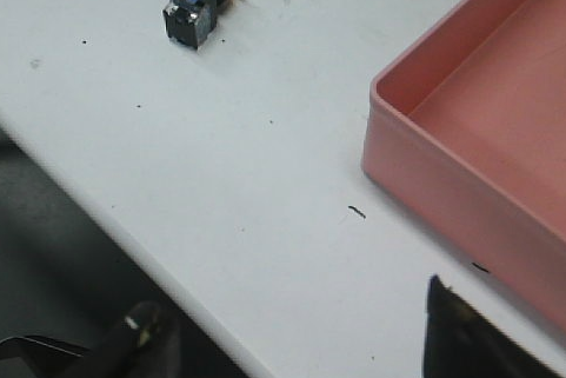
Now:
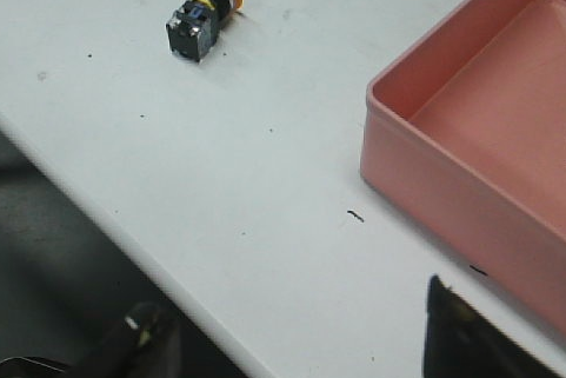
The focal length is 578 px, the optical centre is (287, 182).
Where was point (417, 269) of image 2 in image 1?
[417, 266]
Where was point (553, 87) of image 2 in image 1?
[561, 77]
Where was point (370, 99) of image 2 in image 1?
[373, 96]
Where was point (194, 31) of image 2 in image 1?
[192, 17]
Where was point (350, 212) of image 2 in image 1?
[351, 207]
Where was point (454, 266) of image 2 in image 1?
[456, 263]
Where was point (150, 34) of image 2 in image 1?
[146, 20]
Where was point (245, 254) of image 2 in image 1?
[244, 251]
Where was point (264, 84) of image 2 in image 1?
[264, 72]
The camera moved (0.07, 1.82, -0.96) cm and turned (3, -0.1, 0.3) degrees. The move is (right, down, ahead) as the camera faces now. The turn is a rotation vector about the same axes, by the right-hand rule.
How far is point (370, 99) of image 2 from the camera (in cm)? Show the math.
Match in image 1: (373, 96)
Lens distortion: small
Without the rotation = (373, 96) rotated by (-3, 0.1, -0.3) degrees = (373, 126)
Parallax in y = 126 − 99 = 27 px
Pixels from centre = 126 − 182 = -56 px
Depth = (focal length × move down − pixels from centre × move ahead) ÷ parallax = (578 × 1.82 − (-56) × (-0.96)) ÷ 27 = (1051.96 − 53.76) ÷ 27 = 998.2 ÷ 27 = 37.0 cm
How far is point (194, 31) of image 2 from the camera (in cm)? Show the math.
Match in image 1: (192, 17)
Lens distortion: small
Without the rotation = (192, 17) rotated by (-3, 0.1, -0.3) degrees = (194, 50)
Parallax in y = 50 − 31 = 19 px
Pixels from centre = 50 − 182 = -132 px
Depth = (focal length × move down − pixels from centre × move ahead) ÷ parallax = (578 × 1.82 − (-132) × (-0.96)) ÷ 19 = (1051.96 − 126.72) ÷ 19 = 925.24 ÷ 19 = 48.7 cm
